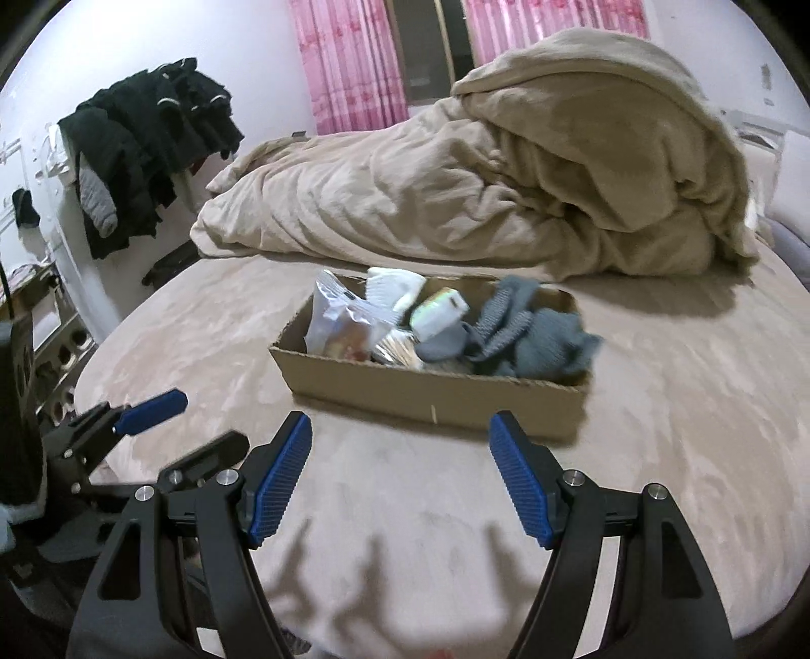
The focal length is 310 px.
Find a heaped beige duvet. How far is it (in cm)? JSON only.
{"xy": [485, 177], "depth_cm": 39.0}
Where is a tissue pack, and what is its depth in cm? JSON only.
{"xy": [437, 312], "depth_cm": 24.1}
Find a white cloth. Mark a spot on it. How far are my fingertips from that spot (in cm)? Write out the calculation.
Where the fingertips would meet: at (402, 419), depth ~ 12.9 cm
White cloth: at (392, 286), depth ~ 28.9 cm
Ahead = object depth - fingertip depth = 28.9 - 12.9 = 16.0 cm
Right of the fingertips ~ -0.8 cm
Down from the fingertips ~ -8.0 cm
Straight-line distance = sqrt(ahead**2 + right**2 + down**2) = sqrt(16.0**2 + (-0.8)**2 + (-8.0)**2) = 17.9 cm
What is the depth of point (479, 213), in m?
0.379
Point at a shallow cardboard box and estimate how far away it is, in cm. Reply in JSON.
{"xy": [440, 393], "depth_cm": 21.3}
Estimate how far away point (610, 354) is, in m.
0.274
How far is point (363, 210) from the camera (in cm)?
44.6
